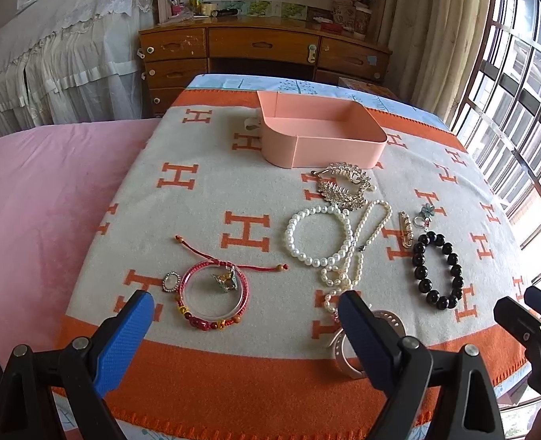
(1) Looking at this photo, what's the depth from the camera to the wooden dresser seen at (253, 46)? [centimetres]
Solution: Close to 87.9cm.
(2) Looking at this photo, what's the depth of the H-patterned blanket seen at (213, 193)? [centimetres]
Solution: About 25.8cm from the camera.
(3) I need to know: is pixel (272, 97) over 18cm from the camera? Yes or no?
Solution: yes
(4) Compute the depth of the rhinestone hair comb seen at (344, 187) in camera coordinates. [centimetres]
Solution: It's roughly 28.4cm from the lens.
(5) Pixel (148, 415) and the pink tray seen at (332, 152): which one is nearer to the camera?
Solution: Pixel (148, 415) is nearer.
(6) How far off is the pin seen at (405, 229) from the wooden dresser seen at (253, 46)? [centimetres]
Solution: roughly 101.9cm
